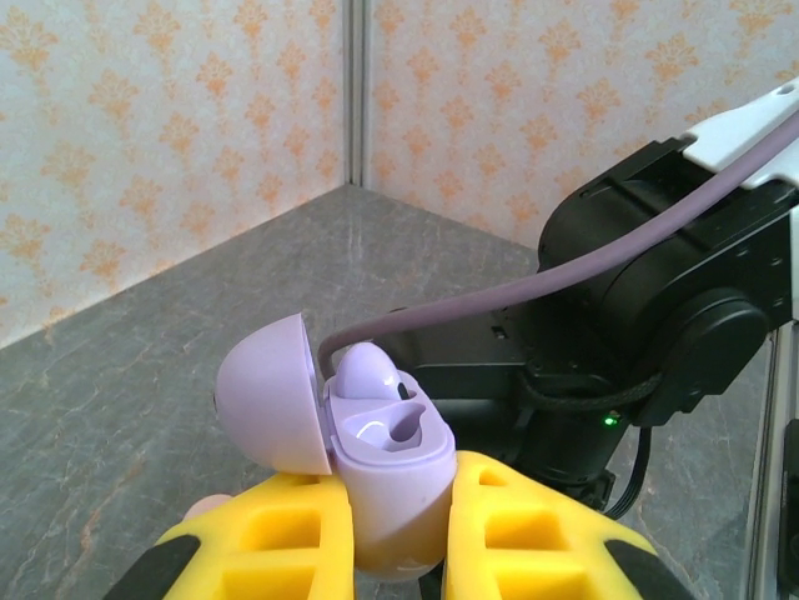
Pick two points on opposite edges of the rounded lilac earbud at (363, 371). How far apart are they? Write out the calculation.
Actual size ≈ 1.2 cm
Edges: (337, 371), (396, 371)
Size in pixels = 396 - 337 = 59 px
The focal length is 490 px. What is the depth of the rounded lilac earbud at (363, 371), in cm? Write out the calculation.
Distance from the camera = focal length × actual size / size in pixels = 490 × 1.2 / 59 = 10.0 cm
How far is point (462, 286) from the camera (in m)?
0.673
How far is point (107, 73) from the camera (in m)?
0.548
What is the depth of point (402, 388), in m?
0.099
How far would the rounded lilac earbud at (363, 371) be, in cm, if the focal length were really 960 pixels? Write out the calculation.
Distance from the camera = focal length × actual size / size in pixels = 960 × 1.2 / 59 = 19.5 cm
